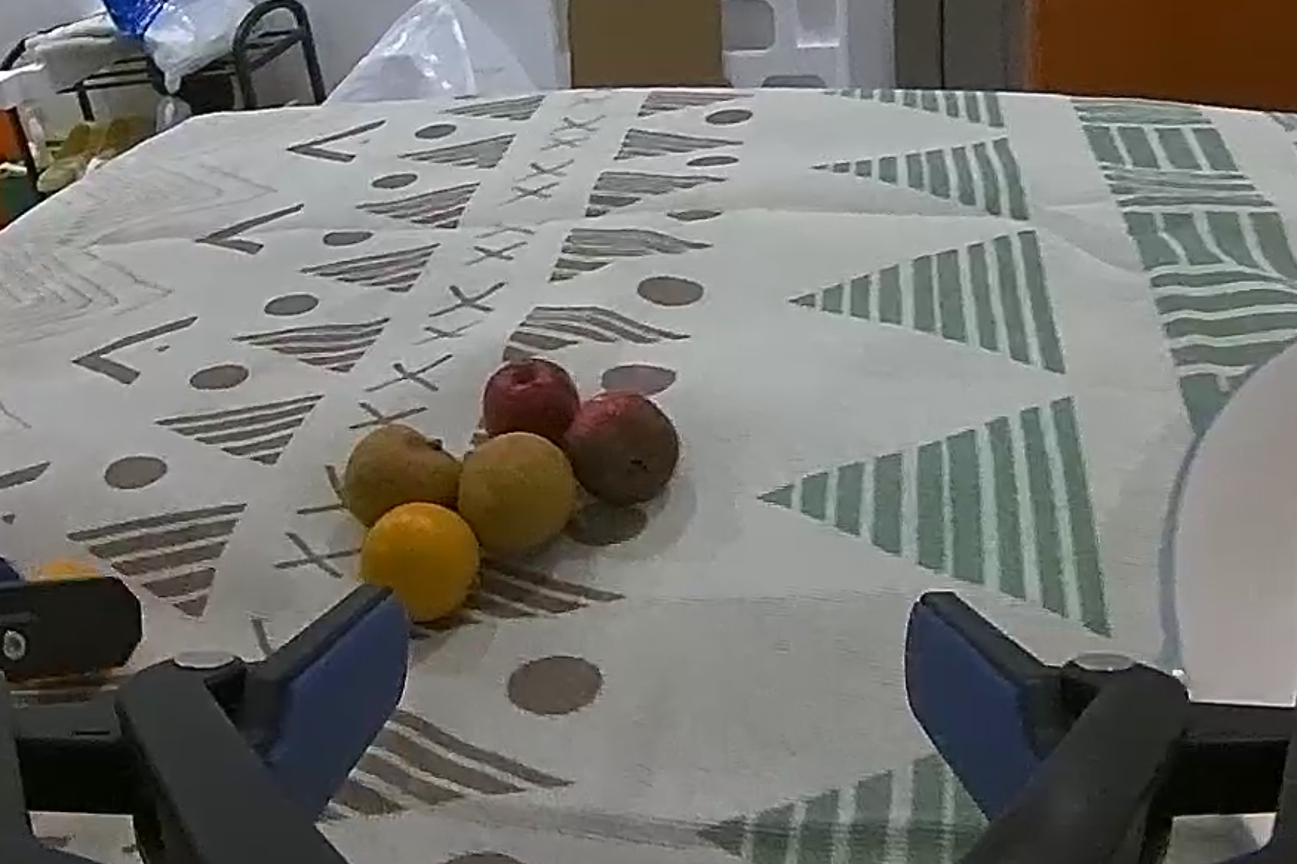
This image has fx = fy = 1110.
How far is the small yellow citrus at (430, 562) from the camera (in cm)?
23.0
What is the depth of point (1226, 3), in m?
0.578
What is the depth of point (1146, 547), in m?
0.216
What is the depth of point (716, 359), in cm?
29.2
